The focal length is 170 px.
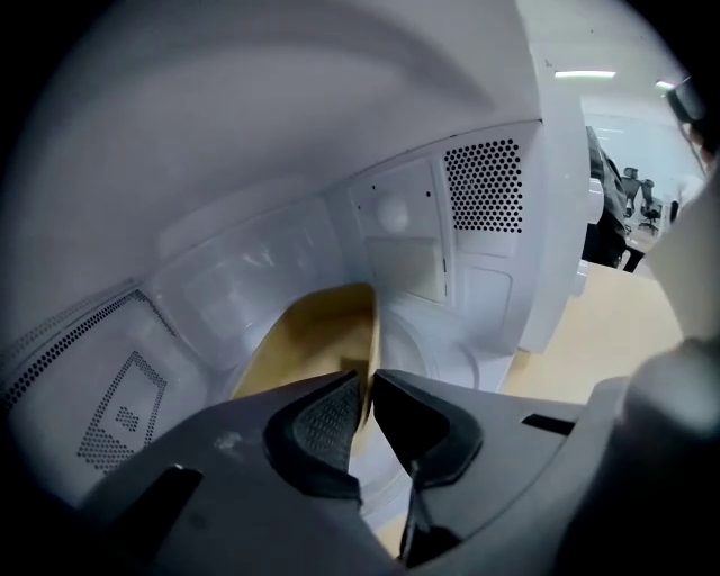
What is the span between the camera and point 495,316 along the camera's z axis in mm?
116

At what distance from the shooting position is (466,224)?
10.1 cm

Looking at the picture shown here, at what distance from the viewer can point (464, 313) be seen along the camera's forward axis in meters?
0.140

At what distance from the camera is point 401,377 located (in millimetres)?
88

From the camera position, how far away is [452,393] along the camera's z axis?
6.5 cm

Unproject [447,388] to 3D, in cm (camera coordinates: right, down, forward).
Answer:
(4.1, 4.8, 6.9)

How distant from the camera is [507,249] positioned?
88 millimetres

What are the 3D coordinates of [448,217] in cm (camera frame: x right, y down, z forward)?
(6.3, -5.1, 11.0)

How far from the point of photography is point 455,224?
10.9cm

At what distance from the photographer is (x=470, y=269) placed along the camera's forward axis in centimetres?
11.5

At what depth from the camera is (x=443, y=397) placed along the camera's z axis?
0.208 ft
